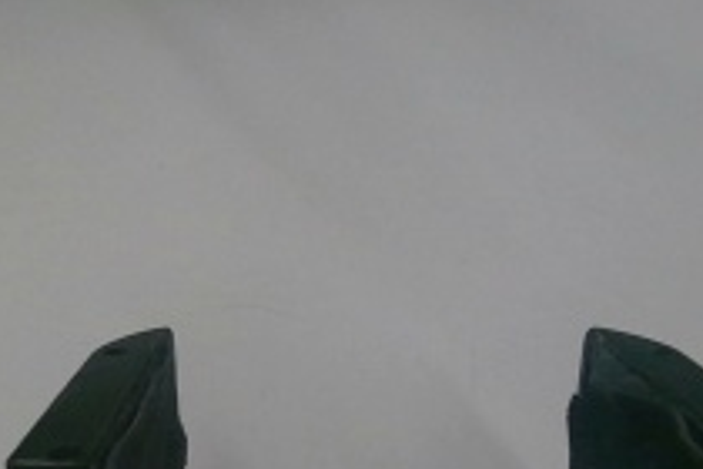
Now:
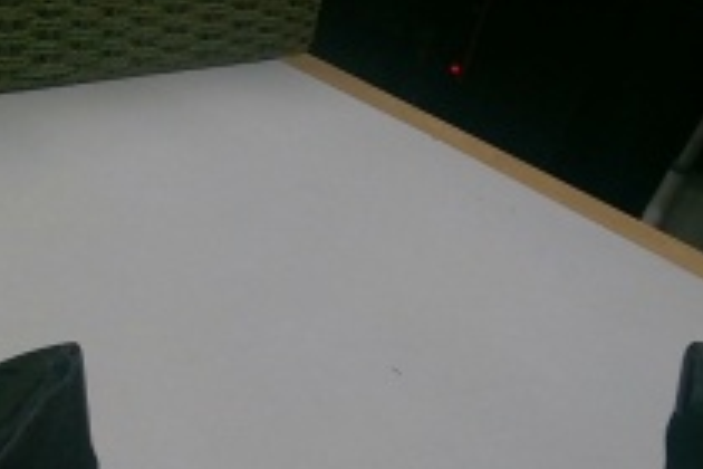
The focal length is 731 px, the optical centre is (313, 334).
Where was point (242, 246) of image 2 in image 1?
[542, 128]
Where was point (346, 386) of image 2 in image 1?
[653, 320]
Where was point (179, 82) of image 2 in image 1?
out of view
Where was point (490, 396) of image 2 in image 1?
out of view
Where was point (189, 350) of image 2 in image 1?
[465, 247]
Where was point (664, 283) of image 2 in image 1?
out of view
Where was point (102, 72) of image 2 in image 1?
out of view
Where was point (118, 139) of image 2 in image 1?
out of view
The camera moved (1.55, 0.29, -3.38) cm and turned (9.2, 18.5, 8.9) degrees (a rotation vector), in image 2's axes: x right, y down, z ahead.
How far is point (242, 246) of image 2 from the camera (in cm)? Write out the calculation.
Match in image 1: (542, 128)
Lens distortion: small
Without the rotation = (542, 128) rotated by (-9.2, -18.5, -8.9) degrees = (273, 244)
Parallax in x = 273 - 242 = 31 px
Pixels from centre = 273 - 313 = -40 px
Depth = (focal length · move right - pixels from centre · move ahead) / parallax = (731 · 1.55 - (-40) · (-3.38)) / 31 = (1133.05 - 135.2) / 31 = 997.85 / 31 = 32.2 cm
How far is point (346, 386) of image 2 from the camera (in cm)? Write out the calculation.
Match in image 1: (653, 320)
Lens distortion: small
Without the rotation = (653, 320) rotated by (-9.2, -18.5, -8.9) degrees = (400, 404)
Parallax in x = 400 - 346 = 54 px
Pixels from centre = 400 - 313 = 87 px
Depth = (focal length · move right - pixels from centre · move ahead) / parallax = (731 · 1.55 - 87 · (-3.38)) / 54 = (1133.05 - (-294.06)) / 54 = 1427.11 / 54 = 26.4 cm
